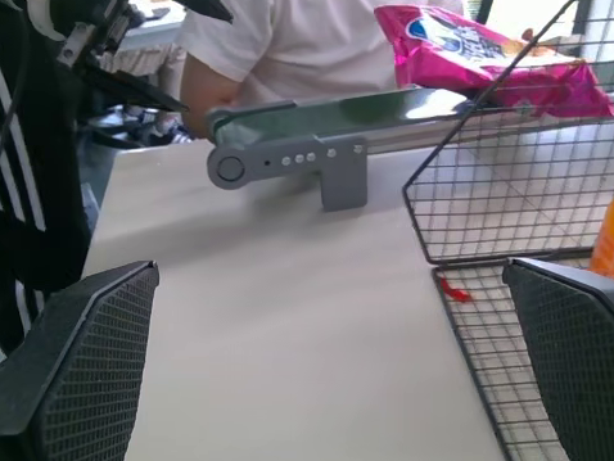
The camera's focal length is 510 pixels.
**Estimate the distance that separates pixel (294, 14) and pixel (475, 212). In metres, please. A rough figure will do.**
~0.48 m

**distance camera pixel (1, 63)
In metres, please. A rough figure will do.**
~0.68 m

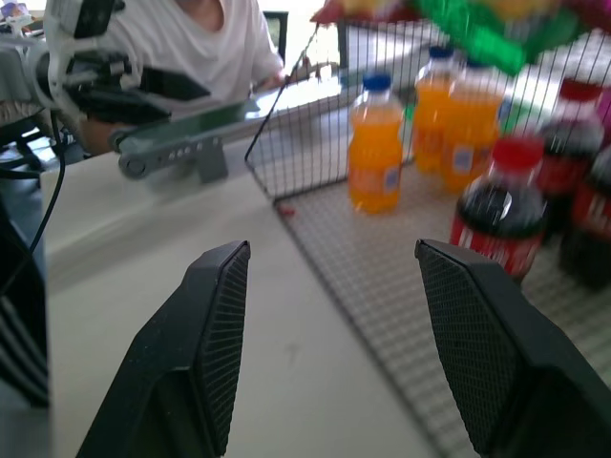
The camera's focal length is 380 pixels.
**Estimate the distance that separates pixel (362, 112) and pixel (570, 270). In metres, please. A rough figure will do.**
~0.24 m

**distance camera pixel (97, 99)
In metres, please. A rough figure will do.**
~0.35 m

